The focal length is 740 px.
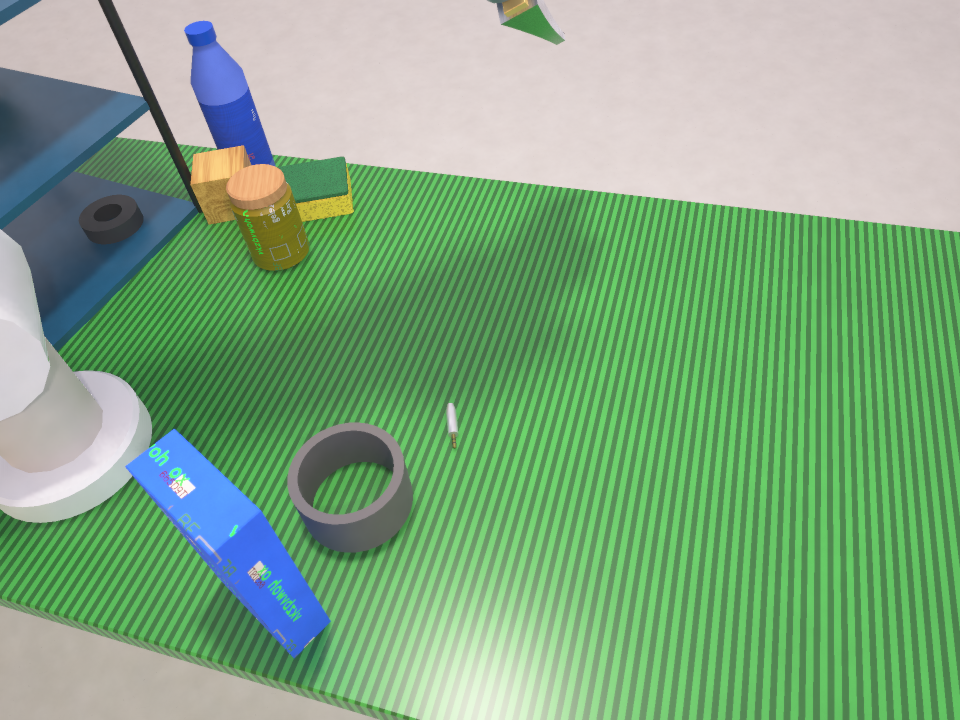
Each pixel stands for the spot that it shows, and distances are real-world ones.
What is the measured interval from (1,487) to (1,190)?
0.913 ft

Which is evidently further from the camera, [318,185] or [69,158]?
[318,185]

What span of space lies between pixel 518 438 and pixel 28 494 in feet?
1.332

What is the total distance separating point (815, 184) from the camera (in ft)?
6.565

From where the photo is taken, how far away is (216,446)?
0.667 metres

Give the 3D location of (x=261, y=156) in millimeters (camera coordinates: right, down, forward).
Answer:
(-263, -245, 896)

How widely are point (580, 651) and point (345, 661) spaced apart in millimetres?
169

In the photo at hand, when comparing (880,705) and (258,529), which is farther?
(880,705)

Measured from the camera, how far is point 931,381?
2.137ft

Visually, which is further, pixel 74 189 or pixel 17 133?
pixel 74 189

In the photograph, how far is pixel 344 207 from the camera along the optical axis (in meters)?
0.852

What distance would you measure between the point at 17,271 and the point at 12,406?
0.100m

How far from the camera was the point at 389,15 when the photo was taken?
9.245 feet

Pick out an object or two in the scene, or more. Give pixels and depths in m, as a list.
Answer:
- box (231,539): 0.416 m
- jar (268,217): 0.749 m

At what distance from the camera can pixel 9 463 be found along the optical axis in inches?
24.50

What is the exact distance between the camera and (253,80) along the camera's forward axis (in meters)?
2.588

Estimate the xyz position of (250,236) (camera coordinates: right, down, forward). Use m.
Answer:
(-0.237, -0.127, 0.769)

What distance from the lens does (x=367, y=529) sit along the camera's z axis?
56.8 cm
